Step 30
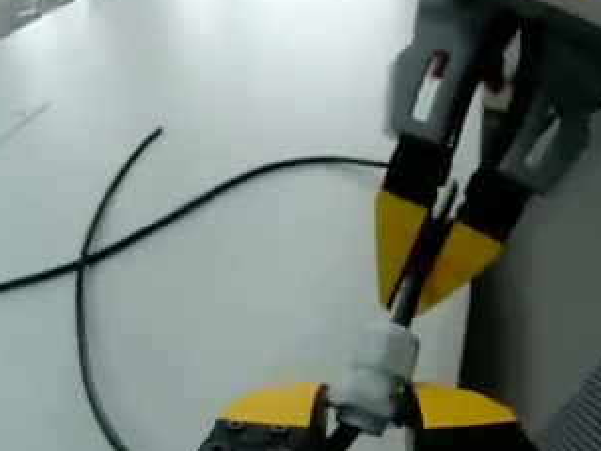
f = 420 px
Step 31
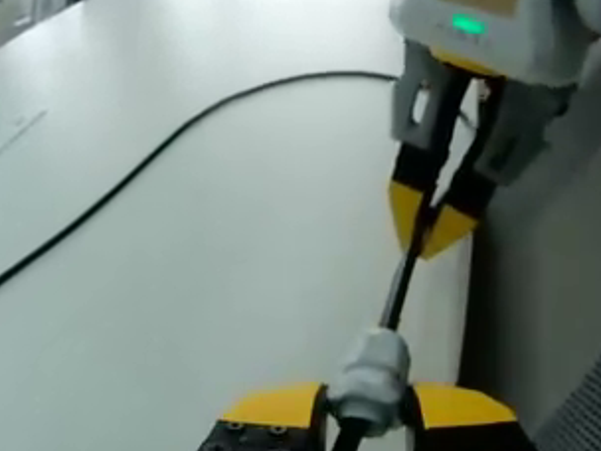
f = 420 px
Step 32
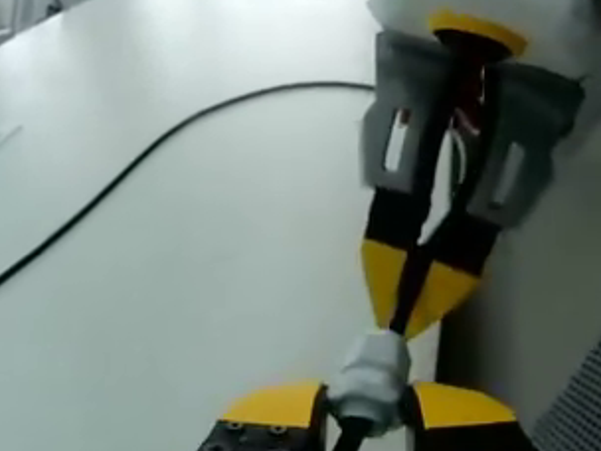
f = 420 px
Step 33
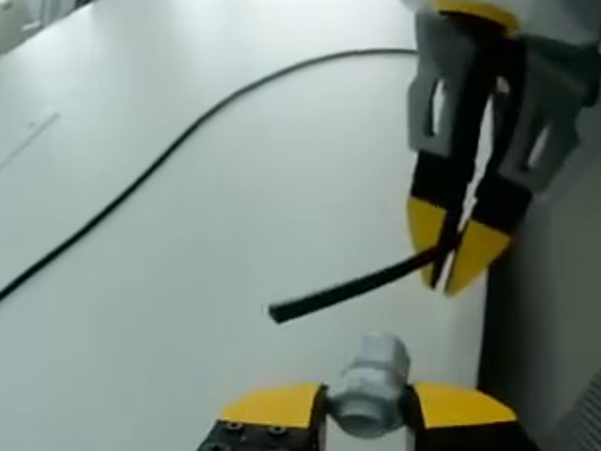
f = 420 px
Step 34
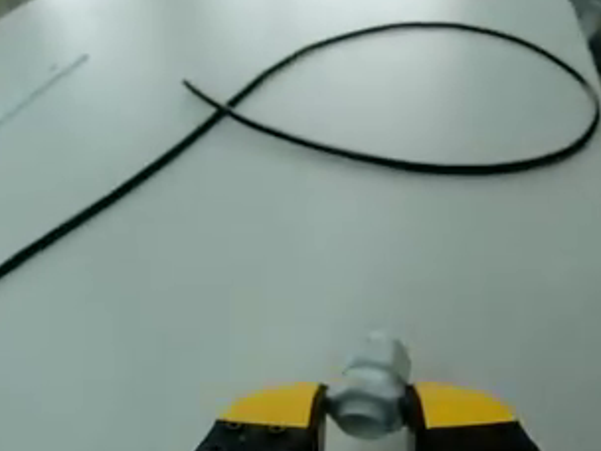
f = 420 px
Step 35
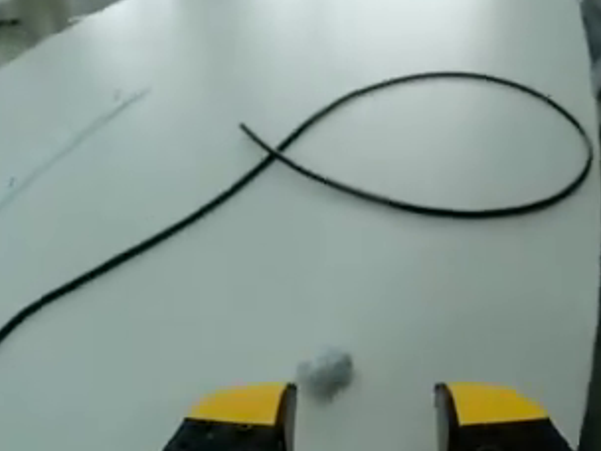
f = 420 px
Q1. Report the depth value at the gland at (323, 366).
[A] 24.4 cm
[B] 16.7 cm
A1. A

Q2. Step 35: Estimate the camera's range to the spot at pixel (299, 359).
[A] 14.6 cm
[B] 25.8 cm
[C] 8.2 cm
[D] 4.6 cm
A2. B

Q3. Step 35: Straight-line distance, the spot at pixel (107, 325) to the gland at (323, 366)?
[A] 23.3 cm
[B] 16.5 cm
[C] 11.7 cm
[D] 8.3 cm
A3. B

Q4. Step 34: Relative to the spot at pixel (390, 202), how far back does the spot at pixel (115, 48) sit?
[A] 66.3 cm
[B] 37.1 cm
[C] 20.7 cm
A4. C

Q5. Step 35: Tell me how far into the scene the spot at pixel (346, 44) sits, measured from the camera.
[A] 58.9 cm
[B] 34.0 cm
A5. A

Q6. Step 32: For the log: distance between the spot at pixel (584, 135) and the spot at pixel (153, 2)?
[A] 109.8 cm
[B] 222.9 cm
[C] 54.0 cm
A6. A

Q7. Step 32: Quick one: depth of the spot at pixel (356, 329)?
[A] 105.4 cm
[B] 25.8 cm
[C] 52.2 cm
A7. B

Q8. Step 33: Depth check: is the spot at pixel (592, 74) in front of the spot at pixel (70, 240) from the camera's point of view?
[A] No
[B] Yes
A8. B

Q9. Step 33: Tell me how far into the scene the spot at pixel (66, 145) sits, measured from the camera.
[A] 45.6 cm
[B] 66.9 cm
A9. A

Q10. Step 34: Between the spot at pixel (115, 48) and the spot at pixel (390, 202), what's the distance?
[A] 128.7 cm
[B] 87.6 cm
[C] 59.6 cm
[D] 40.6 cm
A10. D

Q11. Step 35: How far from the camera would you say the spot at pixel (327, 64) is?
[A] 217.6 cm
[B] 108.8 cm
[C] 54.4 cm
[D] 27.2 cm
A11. C

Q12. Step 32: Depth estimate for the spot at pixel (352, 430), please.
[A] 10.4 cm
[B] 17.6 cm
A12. A

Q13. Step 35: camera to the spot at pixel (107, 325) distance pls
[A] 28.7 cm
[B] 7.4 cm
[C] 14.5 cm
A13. A

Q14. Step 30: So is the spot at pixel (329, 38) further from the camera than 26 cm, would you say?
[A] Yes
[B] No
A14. A

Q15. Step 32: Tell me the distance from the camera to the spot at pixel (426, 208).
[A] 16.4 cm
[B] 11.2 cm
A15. A

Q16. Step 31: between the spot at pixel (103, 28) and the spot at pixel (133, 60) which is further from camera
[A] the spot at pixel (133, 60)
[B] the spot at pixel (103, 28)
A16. B

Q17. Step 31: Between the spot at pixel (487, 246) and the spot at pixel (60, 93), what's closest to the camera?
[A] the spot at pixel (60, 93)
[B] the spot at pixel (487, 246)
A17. B

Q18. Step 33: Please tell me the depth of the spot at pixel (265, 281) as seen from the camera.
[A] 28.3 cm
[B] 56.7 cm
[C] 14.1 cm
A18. A

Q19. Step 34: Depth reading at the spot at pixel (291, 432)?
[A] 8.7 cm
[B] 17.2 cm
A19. A

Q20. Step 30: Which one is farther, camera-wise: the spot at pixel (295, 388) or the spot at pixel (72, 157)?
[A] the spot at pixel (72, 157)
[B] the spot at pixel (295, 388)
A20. A

